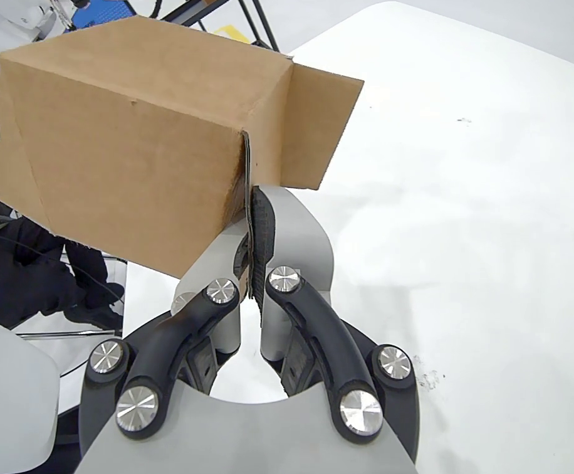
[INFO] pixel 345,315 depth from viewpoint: 273 mm
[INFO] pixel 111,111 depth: 85 mm
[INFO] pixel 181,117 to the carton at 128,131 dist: 20 mm
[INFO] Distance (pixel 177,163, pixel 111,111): 25 mm
